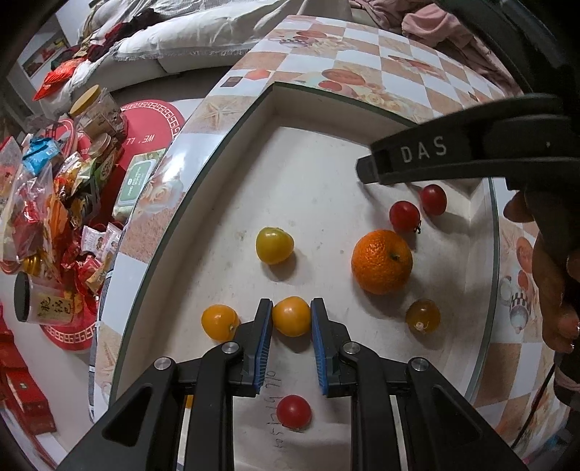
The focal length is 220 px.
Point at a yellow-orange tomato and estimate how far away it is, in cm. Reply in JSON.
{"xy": [220, 321], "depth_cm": 11.2}
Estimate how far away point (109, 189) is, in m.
0.33
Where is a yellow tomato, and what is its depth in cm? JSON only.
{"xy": [274, 244], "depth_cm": 12.4}
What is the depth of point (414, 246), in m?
0.14
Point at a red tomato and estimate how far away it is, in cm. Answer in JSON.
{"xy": [293, 411], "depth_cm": 9.8}
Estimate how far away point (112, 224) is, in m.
0.31
